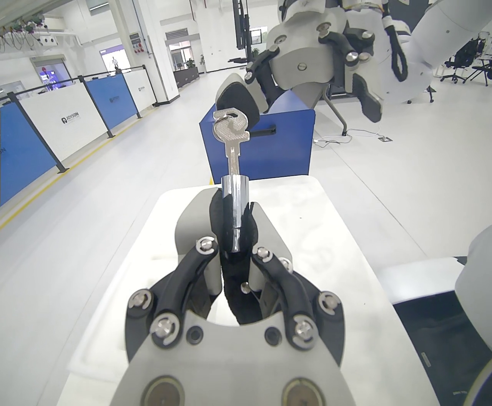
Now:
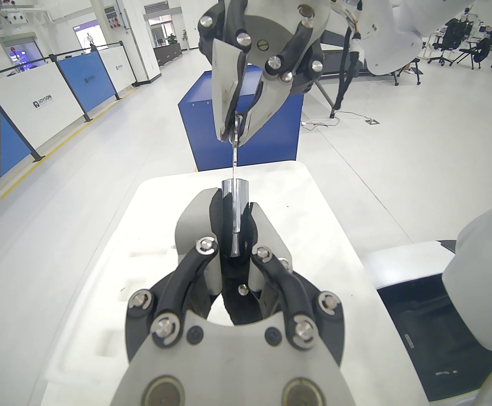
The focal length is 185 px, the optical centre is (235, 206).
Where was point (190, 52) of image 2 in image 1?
[207, 75]
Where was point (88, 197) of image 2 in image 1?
[108, 207]
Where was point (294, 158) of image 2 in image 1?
[307, 173]
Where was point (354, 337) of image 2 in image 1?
[367, 344]
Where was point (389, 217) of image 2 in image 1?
[405, 234]
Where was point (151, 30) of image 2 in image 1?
[171, 55]
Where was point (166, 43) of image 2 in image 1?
[184, 67]
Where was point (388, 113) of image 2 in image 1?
[401, 130]
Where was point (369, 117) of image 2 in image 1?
[381, 135]
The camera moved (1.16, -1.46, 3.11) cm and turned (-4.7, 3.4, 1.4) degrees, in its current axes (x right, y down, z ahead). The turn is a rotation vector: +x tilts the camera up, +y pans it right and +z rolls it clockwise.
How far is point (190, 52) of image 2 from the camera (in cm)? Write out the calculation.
Match in image 1: (207, 75)
Lens distortion: too large to triangulate
Depth ≈ 627.9 cm
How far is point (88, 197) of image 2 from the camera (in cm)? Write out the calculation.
Match in image 1: (108, 207)
Lens distortion: too large to triangulate
Depth ≈ 167.6 cm
